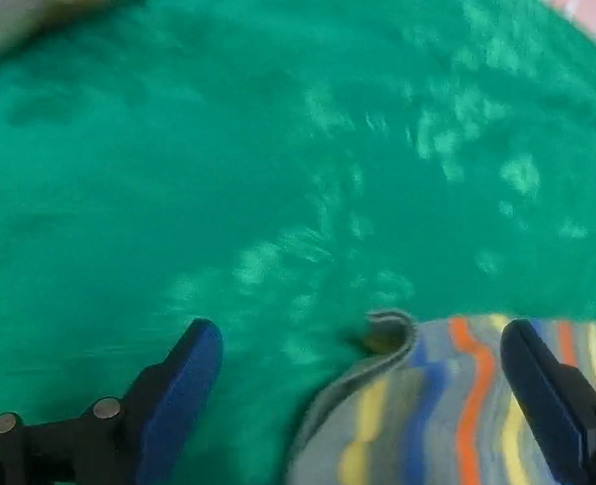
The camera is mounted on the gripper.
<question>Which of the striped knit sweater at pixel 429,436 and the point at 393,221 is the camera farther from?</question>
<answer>the point at 393,221</answer>
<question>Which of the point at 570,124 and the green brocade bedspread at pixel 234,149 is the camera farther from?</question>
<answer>the point at 570,124</answer>
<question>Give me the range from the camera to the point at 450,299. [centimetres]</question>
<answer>18.7 centimetres</answer>
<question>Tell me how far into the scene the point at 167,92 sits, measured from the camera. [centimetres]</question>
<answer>20.0 centimetres</answer>
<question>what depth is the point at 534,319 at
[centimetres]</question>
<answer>19.5 centimetres</answer>
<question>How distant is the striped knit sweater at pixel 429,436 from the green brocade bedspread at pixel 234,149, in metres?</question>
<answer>0.160 metres</answer>
